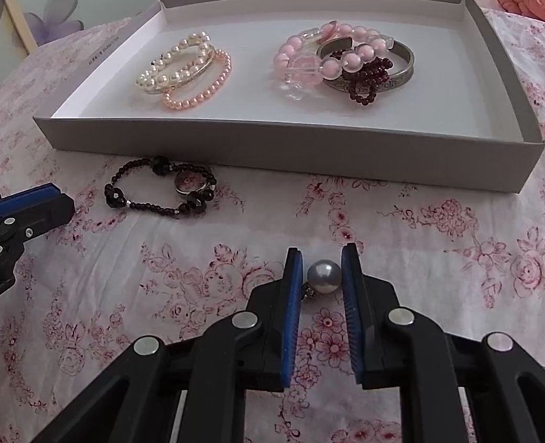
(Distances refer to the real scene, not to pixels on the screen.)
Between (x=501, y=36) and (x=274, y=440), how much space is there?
0.33 metres

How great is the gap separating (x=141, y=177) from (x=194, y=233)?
0.06 metres

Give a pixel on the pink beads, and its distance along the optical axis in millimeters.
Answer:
(330, 68), 168 millimeters

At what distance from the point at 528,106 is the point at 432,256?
3.43 inches

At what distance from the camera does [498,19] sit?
0.709 feet

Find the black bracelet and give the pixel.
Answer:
(161, 187)

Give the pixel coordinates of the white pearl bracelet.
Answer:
(176, 61)

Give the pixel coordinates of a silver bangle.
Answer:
(402, 66)

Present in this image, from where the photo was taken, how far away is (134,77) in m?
0.25

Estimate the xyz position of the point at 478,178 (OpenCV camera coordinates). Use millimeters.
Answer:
(91, -17, 122)

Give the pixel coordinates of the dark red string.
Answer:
[370, 82]

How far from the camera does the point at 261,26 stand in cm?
25.2

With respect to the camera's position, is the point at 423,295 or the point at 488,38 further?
the point at 488,38

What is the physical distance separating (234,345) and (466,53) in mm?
243

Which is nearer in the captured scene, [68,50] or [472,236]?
[472,236]

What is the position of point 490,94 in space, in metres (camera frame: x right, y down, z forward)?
(0.133, -0.076, 0.154)

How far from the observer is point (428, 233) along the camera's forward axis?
127 millimetres

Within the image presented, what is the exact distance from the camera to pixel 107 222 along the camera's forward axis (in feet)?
0.55

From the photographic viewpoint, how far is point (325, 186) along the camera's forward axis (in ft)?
0.49

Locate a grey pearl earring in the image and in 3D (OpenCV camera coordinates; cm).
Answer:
(324, 273), at (1.9, 2.0, 11.9)

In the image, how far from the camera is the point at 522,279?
0.10 metres

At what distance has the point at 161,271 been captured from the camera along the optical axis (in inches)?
5.68

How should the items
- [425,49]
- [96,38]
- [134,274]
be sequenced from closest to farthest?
[134,274] < [425,49] < [96,38]
